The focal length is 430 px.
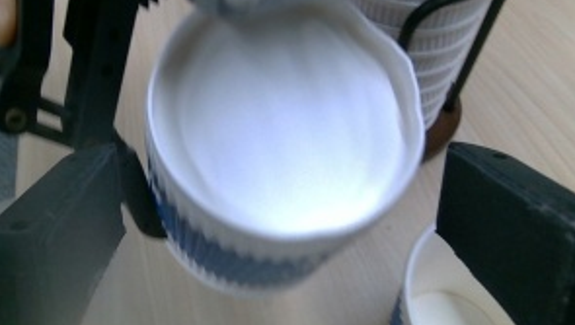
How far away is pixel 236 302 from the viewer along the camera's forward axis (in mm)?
243

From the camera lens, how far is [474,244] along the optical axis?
9.2 centimetres

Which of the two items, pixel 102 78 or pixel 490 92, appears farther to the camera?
pixel 490 92

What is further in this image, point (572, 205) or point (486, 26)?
point (486, 26)

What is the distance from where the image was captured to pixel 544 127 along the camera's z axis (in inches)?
12.04

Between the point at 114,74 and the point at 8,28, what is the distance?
1.22 inches

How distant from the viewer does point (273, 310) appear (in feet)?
0.79

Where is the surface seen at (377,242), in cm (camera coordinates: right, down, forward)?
(5.3, 4.7, 26.3)

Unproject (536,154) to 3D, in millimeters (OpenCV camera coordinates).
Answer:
(162, -6, 295)

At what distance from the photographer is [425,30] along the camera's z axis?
20.6 centimetres

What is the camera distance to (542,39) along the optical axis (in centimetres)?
35.0

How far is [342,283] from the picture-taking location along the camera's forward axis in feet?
0.82

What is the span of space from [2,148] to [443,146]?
46.98 inches

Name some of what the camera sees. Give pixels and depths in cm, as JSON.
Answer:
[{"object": "brown disc", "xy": [443, 129], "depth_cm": 29.2}]

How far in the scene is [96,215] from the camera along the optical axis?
0.255ft

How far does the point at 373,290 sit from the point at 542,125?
0.17 m

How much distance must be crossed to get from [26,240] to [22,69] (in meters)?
0.07

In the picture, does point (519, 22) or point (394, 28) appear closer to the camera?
point (394, 28)
